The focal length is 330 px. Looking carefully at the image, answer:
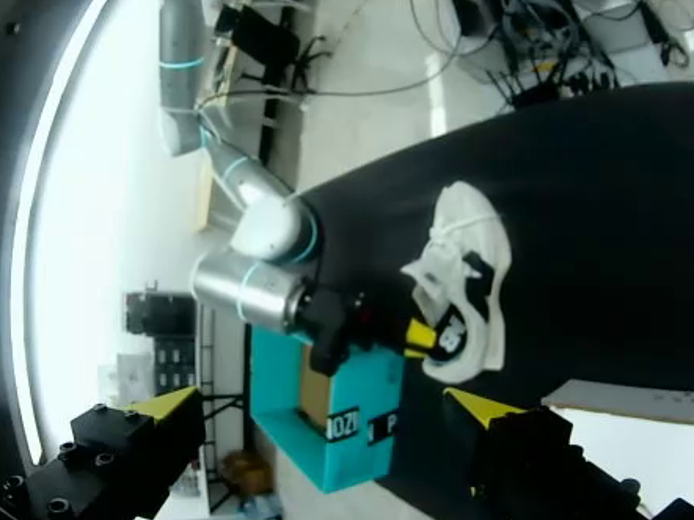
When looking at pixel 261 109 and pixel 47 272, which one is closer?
pixel 47 272

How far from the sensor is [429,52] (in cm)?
160.9

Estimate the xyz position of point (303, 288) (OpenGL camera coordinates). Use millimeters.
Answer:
(-61, -40, -467)

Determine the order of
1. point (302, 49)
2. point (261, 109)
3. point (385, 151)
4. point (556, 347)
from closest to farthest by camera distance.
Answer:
point (556, 347), point (385, 151), point (302, 49), point (261, 109)

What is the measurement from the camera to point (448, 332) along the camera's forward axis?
1.398ft

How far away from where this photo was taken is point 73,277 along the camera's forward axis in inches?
88.73

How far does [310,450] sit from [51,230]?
10.086 ft

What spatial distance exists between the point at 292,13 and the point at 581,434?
16.165 ft

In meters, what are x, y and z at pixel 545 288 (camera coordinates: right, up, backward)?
(0.268, -0.036, -0.388)

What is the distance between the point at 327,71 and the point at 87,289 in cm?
293.6

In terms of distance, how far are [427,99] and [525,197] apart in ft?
4.734

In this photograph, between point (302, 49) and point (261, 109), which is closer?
point (302, 49)

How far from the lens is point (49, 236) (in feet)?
6.915

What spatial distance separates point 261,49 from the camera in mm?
2274

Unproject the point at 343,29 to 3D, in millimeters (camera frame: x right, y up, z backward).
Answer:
(3, 2050, -2431)

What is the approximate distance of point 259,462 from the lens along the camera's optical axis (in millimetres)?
2889

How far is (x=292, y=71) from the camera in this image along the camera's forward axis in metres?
2.907

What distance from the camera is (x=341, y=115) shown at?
7.683ft

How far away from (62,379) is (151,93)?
302.0 cm

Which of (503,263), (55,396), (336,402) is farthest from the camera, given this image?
(55,396)

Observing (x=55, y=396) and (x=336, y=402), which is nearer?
(x=336, y=402)

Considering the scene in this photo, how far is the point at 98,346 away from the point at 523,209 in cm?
332.7

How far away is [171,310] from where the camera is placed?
8.208ft
